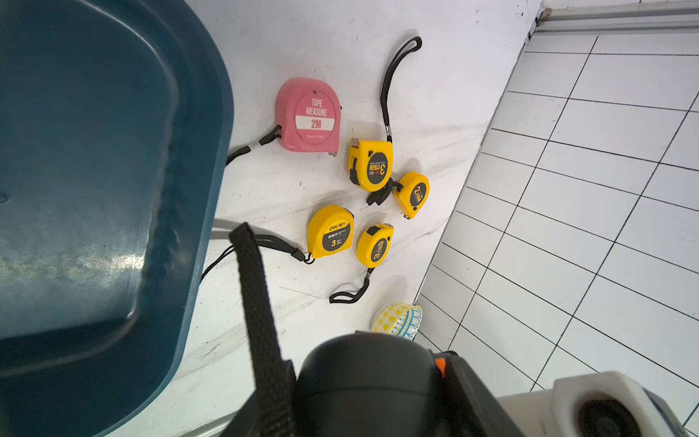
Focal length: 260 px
From where this photo was taken, how far away is the table at (301, 38)? Answer in cm. Answer: 21.9 cm
Can you tell me which is farther away, the surface at (390, 286) or the woven cloth strap at (257, 311)? Answer: The surface at (390, 286)
depth of the surface at (225, 348)
Answer in cm. Answer: 29.4 cm
From the camera, how far is the surface at (514, 372)? Answer in cm. Answer: 53.2 cm
Compute the depth of the surface at (112, 84) in camera coordinates. Answer in cm. Answer: 15.7 cm
From where the camera is, is the surface at (430, 281) the more distant one compared to the surface at (176, 315)? Write 1 for yes and 0 for no. Answer: 1
Let me check the distance from the woven cloth strap at (257, 311) to the surface at (514, 372). Answer in cm. Answer: 65.8 cm
